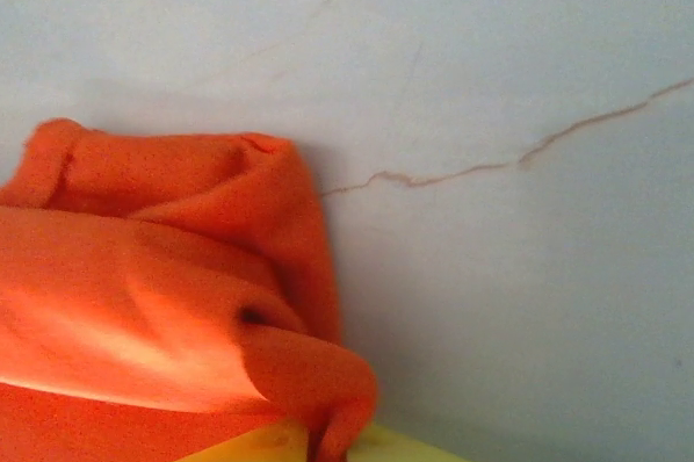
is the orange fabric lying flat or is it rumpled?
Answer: it's rumpled, with several folds and creases in it.
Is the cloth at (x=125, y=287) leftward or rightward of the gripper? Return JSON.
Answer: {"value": "left"}
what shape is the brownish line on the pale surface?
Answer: it's a thin, jagged, wavy line, like a crack.
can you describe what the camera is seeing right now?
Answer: a bunched-up piece of orange fabric fills the left side of the view, lying against a pale grey surface. a thin brownish crack or line runs across the surface toward the upper right. something yellow pokes in at the bottom edge.
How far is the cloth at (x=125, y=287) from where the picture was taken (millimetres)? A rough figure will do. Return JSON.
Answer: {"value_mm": 84}
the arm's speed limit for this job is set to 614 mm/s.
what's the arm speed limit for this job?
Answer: 614 mm/s
